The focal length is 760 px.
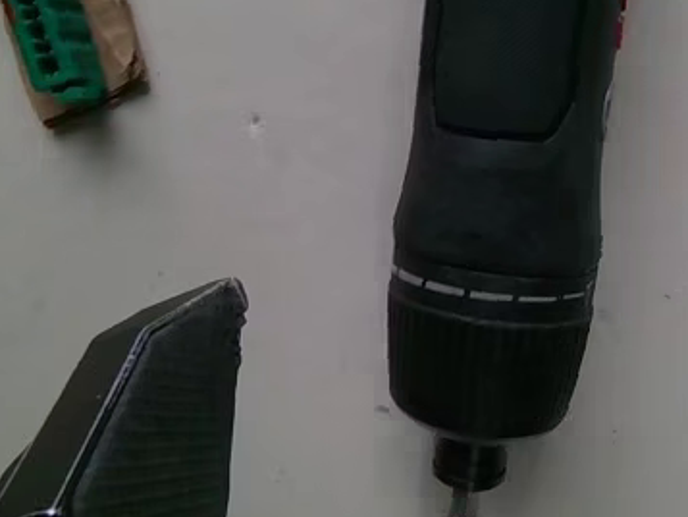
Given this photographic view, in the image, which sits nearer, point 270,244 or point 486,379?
point 486,379

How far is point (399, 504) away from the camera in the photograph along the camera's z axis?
17.9 cm

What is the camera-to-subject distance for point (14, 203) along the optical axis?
0.613 feet

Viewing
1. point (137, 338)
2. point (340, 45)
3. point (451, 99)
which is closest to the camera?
point (137, 338)

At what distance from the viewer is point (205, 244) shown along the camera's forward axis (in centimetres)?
17.9

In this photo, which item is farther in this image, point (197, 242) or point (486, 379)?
point (197, 242)

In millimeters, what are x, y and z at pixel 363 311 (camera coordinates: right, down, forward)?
(5, 12, 174)

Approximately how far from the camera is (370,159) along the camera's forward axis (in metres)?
0.17

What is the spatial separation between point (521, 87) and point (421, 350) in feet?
0.17

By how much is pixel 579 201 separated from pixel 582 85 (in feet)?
0.07

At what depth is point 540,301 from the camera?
0.13 metres

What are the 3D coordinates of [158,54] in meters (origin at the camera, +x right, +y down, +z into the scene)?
(-0.042, -0.046, 0.175)

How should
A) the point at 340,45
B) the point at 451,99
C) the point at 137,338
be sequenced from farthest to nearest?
1. the point at 340,45
2. the point at 451,99
3. the point at 137,338

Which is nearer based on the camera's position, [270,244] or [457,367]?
[457,367]

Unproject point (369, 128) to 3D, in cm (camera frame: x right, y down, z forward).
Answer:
(0.6, -2.9, 16.8)

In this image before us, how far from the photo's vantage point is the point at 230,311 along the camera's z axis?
0.351 ft

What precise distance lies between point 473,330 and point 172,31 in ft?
0.32

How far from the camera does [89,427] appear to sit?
0.07 m

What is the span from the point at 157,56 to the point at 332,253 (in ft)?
0.20

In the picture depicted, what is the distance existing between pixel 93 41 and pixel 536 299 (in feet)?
0.38

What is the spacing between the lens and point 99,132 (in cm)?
18.1

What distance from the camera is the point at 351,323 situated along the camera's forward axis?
0.17m

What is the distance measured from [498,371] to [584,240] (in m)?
0.03
